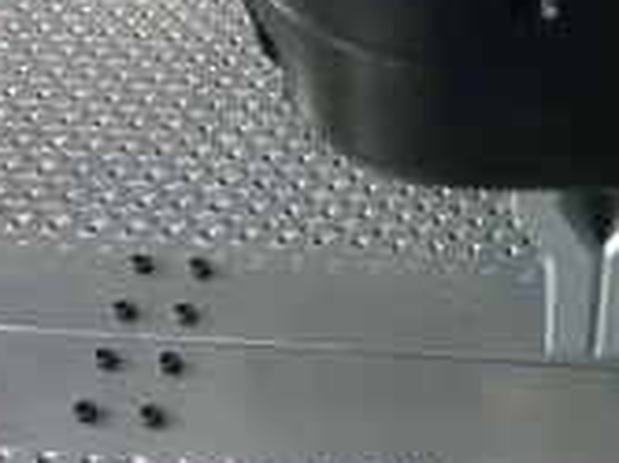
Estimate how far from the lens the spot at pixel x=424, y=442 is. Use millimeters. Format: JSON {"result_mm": 508}
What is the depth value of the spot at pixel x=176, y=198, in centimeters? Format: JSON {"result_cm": 63.3}
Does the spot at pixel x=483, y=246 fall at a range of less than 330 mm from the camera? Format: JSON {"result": false}
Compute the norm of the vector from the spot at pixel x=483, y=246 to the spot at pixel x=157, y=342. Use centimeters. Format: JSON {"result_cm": 17.0}
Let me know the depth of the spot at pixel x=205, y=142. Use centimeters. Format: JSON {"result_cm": 66.2}
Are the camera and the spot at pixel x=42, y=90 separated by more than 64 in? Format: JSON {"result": false}
